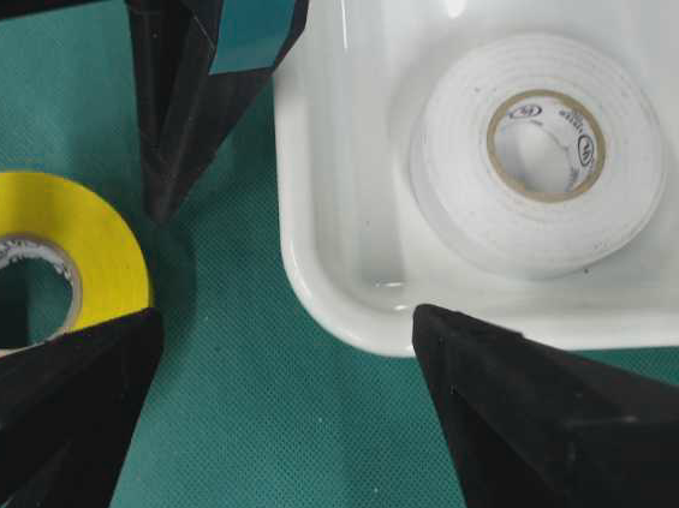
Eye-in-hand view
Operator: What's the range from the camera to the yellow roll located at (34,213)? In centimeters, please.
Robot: Approximately 22.5 centimeters.
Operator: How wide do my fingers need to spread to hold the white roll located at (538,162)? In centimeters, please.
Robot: Around 7.9 centimeters across.
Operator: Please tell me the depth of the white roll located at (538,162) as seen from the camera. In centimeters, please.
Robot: 25.8 centimeters, roughly.
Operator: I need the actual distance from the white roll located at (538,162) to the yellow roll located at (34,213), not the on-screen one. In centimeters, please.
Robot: It's about 16.1 centimeters.
